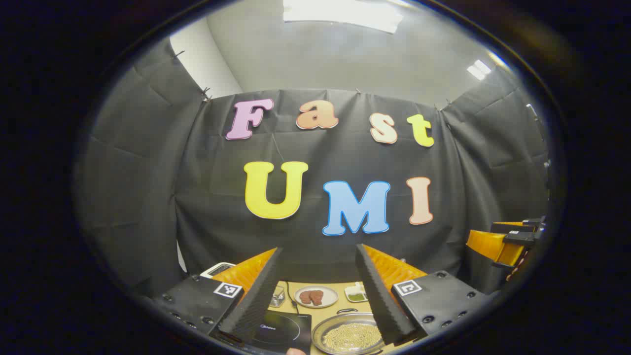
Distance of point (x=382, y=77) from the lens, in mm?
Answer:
1748 mm
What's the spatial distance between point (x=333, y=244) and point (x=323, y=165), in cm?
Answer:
51.8 cm
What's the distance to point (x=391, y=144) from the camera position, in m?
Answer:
0.918 m
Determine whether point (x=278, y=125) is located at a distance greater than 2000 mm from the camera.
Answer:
No
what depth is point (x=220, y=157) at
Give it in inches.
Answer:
34.0 in
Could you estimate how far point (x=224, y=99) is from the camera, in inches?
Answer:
36.7 in
